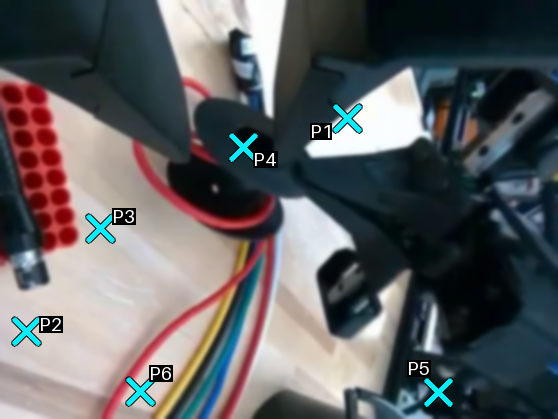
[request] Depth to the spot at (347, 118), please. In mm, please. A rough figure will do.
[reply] 387 mm from the camera.
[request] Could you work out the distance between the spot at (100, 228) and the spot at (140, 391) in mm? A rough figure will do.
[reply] approx 90 mm
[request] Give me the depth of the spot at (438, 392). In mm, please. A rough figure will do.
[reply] Approximately 464 mm.
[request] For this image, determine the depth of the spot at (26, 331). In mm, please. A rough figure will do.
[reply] Maybe 151 mm.
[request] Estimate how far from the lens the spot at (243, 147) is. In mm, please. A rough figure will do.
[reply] About 181 mm from the camera.
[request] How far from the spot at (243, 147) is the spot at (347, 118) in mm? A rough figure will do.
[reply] About 232 mm apart.
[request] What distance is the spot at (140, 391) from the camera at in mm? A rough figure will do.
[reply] Roughly 195 mm from the viewpoint.
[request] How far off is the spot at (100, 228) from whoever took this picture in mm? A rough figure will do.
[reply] 176 mm.
